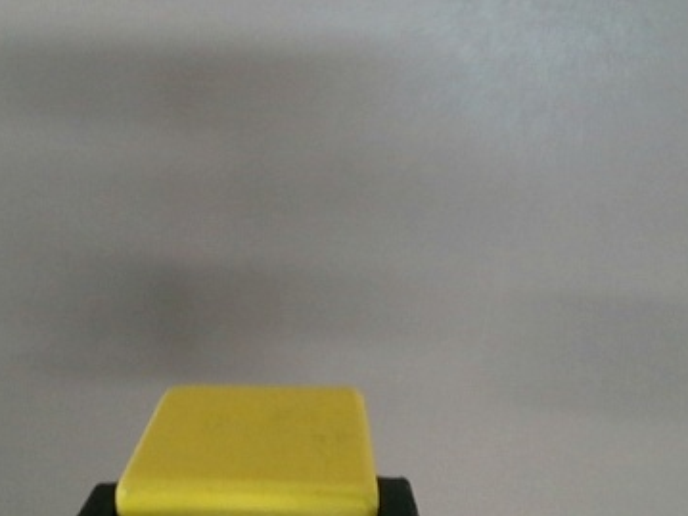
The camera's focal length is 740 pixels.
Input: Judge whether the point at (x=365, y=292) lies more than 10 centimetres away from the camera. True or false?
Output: True.
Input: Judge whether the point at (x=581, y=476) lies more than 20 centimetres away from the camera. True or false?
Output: True.
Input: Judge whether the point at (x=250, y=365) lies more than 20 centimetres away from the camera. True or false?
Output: True.
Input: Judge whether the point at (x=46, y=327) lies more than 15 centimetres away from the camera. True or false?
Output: True.
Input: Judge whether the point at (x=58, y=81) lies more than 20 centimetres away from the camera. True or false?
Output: True.
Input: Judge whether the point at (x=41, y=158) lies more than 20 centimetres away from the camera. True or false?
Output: True.
